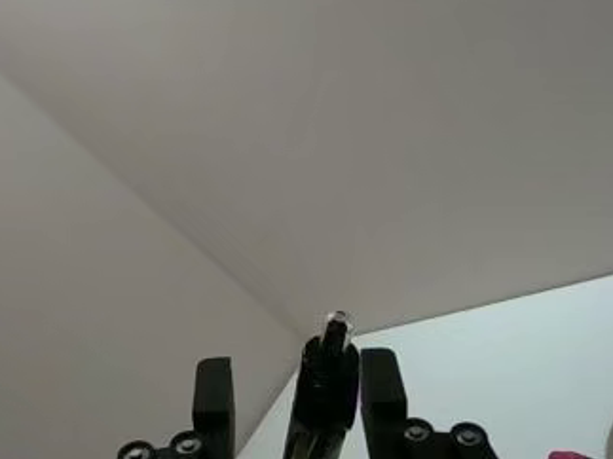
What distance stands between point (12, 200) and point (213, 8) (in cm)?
39.7

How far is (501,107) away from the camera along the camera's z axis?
517 mm

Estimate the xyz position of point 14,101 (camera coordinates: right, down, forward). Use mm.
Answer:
(-353, -154, 879)

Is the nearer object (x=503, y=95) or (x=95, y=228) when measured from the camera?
(x=503, y=95)

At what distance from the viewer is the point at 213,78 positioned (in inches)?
26.81

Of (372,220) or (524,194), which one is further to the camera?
(372,220)

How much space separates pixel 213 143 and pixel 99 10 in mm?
175

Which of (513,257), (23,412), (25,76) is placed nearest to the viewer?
(513,257)

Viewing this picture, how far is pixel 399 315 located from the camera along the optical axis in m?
0.824

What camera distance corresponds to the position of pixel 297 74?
0.612 meters

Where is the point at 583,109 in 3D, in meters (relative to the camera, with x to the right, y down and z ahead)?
(0.177, -0.078, 0.478)

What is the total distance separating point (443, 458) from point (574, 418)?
1.334 ft

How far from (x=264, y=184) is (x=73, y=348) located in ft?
0.985

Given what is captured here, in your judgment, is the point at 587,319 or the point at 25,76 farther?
the point at 25,76

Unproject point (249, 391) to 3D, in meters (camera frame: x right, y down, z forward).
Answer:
(-0.071, 0.200, 0.948)

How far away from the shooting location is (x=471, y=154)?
573mm

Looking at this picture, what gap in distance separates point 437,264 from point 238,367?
34.2 centimetres

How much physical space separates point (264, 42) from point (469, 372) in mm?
325

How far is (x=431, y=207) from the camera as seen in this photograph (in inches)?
25.66

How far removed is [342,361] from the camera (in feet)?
0.487

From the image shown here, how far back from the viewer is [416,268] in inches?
29.08

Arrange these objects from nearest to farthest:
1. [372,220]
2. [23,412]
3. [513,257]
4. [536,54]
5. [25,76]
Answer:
1. [536,54]
2. [513,257]
3. [372,220]
4. [23,412]
5. [25,76]

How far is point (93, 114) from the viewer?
88.6 centimetres
